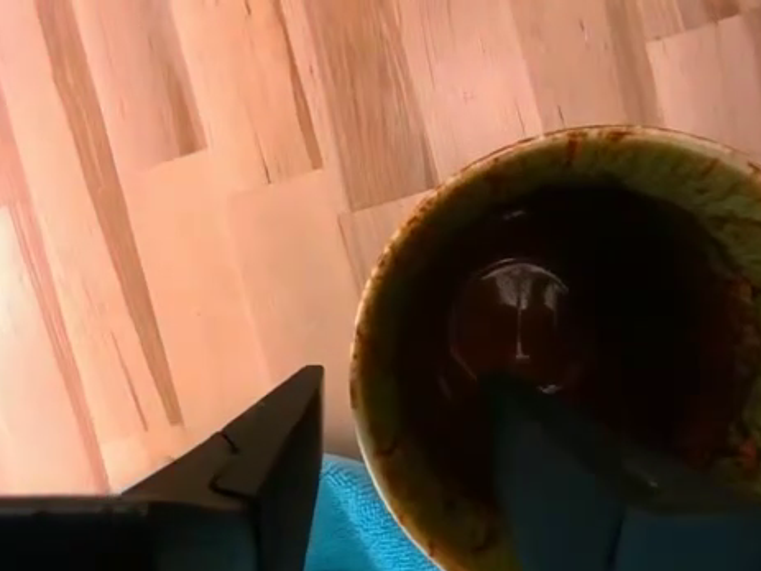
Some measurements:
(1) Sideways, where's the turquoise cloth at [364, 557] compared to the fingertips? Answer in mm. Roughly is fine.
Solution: Left 10 mm.
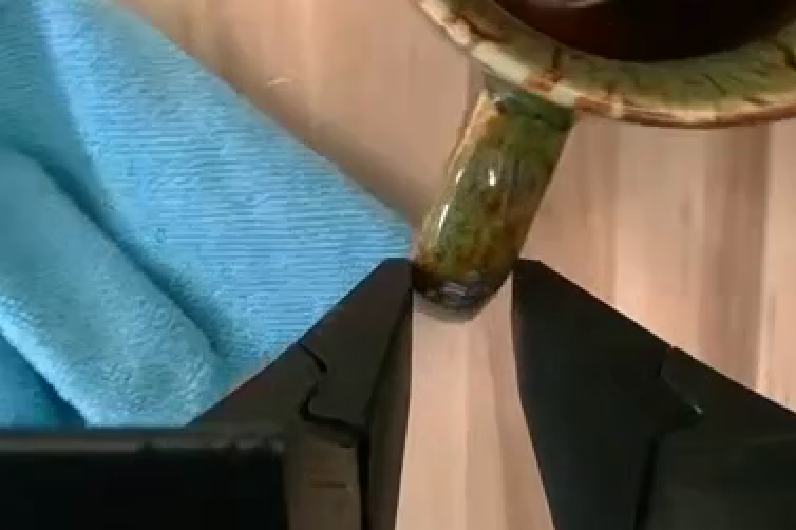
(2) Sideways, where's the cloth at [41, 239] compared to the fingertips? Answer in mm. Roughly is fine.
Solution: Left 108 mm.
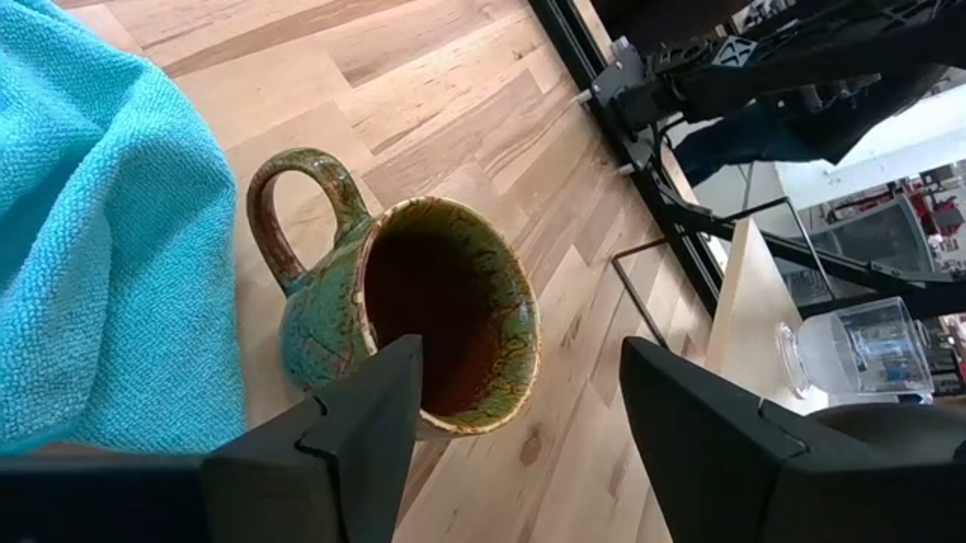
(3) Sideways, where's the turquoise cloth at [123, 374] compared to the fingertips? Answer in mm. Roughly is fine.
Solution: Left 157 mm.
